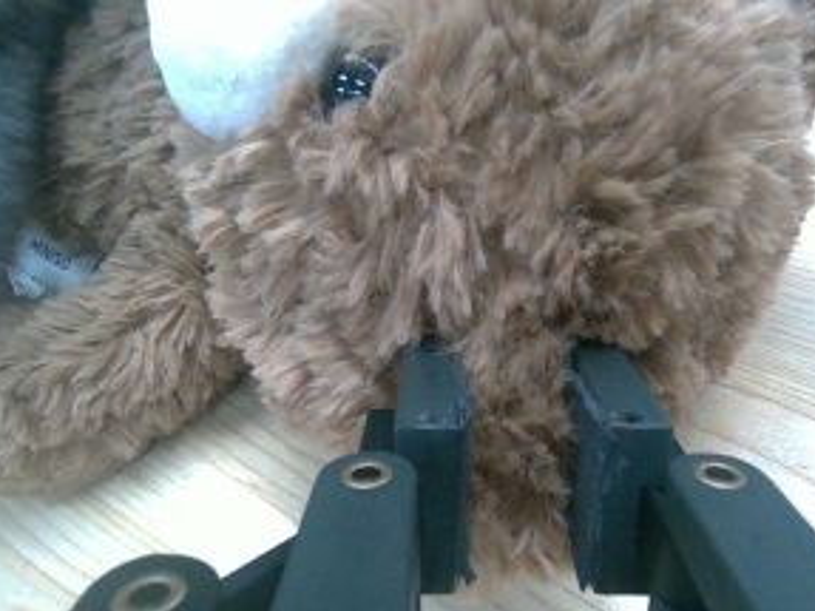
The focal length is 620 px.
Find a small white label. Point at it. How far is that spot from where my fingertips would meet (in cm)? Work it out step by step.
Where the fingertips would meet: at (502, 376), depth ≈ 11.2 cm
Small white label: at (44, 260), depth ≈ 17.2 cm
Forward = object depth - fingertip depth = 17.2 - 11.2 = 6.0 cm
Right of the fingertips ≈ -12.3 cm
Down from the fingertips ≈ -2.9 cm
Distance = sqrt(forward^2 + right^2 + down^2) = sqrt(6.0^2 + (-12.3)^2 + (-2.9)^2) = 14.0 cm
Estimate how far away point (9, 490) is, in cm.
16.1
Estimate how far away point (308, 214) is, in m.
0.09
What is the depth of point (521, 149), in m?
0.08
